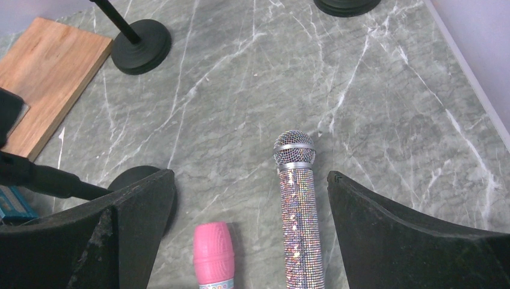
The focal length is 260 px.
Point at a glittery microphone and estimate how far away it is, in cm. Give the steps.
Pixel: (294, 150)
Endpoints: (282, 211), (316, 208)
Span in the image = sqrt((316 - 282)**2 + (211 - 208)**2) = 34 px
Physical span ~ 3.7 cm
Depth = focal length * physical span / span in the image = 260 * 3.7 / 34 = 28.3 cm
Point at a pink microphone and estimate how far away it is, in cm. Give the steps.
Pixel: (213, 251)
Endpoints: (193, 255), (233, 255)
Span in the image = 233 - 193 = 40 px
Physical span ~ 4.2 cm
Depth = focal length * physical span / span in the image = 260 * 4.2 / 40 = 27.3 cm
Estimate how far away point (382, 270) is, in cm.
8.2
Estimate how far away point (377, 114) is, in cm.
33.6
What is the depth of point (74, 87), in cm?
44.3
